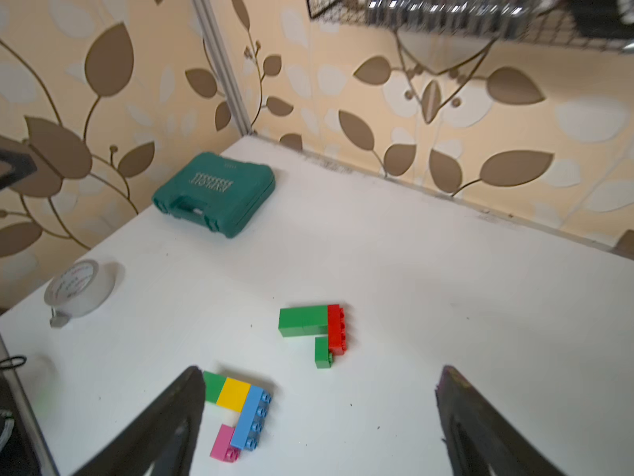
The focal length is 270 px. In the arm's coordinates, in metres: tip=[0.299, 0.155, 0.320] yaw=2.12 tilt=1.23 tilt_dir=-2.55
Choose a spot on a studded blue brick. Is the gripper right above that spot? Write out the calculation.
Studded blue brick: at (249, 427)
Where the gripper would land: (350, 473)
Offset right in the picture ≈ -0.125 m
Offset up in the picture ≈ 0.040 m
Picture right, in the arm's axes = (cos(yaw), sin(yaw)) = (cos(2.12), sin(2.12)) = (-0.522, 0.853)
Picture up, in the arm's axes = (-sin(yaw), cos(yaw)) = (-0.853, -0.522)
Move = offset right · picture right + offset up · picture up = -0.125 · (-0.522, 0.853) + 0.040 · (-0.853, -0.522) = (0.031, -0.128) m
New position = tip + move = (0.299, 0.155) + (0.031, -0.128) = (0.330, 0.027) m
Distance to move = √(0.031² + (-0.128)²) = 0.132 m
Lined up (within 0.02 m)? 0.132 ≥ 0.02, so no
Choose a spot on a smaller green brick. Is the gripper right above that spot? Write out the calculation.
Smaller green brick: at (323, 356)
Where the gripper would land: (350, 473)
Offset right in the picture ≈ -0.030 m
Offset up in the picture ≈ 0.120 m
Picture right, in the arm's axes = (cos(yaw), sin(yaw)) = (cos(2.12), sin(2.12)) = (-0.522, 0.853)
Picture up, in the arm's axes = (-sin(yaw), cos(yaw)) = (-0.853, -0.522)
Move = offset right · picture right + offset up · picture up = -0.030 · (-0.522, 0.853) + 0.120 · (-0.853, -0.522) = (-0.087, -0.088) m
New position = tip + move = (0.299, 0.155) + (-0.087, -0.088) = (0.212, 0.067) m
Distance to move = √((-0.087)² + (-0.088)²) = 0.124 m
Lined up (within 0.02 m)? 0.124 ≥ 0.02, so no
